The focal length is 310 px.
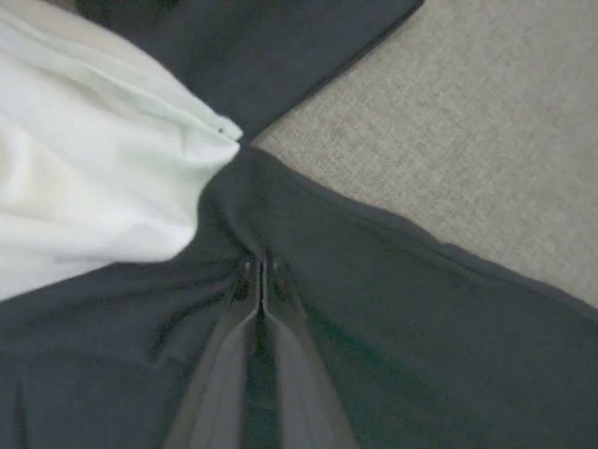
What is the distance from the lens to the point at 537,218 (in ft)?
0.421

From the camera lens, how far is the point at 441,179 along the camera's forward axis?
0.385 ft

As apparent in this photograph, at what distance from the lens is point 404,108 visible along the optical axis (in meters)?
0.115

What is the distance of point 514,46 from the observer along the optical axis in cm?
13.1

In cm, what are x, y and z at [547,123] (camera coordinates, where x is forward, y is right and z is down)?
(13.3, 10.0, -4.1)

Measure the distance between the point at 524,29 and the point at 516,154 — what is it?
0.181 feet

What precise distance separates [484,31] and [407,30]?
3.5 centimetres

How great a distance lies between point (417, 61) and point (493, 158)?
0.152ft

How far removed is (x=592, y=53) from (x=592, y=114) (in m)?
0.030

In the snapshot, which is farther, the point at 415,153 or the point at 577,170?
the point at 577,170

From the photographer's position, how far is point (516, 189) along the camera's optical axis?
126 millimetres

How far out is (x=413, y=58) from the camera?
0.116 meters

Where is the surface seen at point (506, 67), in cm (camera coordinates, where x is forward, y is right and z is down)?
(12.8, 8.2, -6.2)

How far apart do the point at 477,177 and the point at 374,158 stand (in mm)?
42

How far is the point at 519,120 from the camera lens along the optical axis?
12.8cm

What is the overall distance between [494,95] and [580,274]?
3.10 inches

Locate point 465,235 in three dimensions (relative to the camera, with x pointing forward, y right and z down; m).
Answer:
(0.118, 0.059, 0.004)

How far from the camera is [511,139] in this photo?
12.6 centimetres

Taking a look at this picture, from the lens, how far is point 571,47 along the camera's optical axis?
14.1cm
